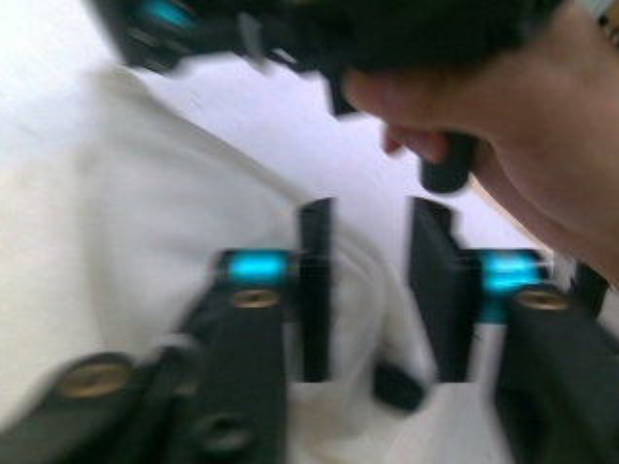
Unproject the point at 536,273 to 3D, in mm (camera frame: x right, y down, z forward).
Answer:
(46, 8, 82)

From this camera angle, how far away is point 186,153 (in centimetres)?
21.2

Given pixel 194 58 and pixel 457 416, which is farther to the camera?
pixel 457 416

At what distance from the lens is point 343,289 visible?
203 millimetres

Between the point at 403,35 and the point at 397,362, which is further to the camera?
the point at 397,362

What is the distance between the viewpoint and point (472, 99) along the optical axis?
0.383 ft

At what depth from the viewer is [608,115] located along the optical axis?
0.112m

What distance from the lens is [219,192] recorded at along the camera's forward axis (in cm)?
20.7

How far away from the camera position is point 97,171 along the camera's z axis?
0.183 metres

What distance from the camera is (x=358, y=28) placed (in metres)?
0.108

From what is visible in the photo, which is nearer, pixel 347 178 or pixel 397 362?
pixel 397 362

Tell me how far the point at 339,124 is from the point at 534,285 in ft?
0.753

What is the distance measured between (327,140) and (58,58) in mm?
149

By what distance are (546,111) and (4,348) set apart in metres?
0.172

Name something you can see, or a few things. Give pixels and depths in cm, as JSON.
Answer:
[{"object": "cloth", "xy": [120, 271], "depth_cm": 16.1}]

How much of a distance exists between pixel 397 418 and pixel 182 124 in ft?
0.579

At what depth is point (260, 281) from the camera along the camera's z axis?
0.276 ft

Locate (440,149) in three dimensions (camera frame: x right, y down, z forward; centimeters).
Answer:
(5.2, -3.2, 16.2)
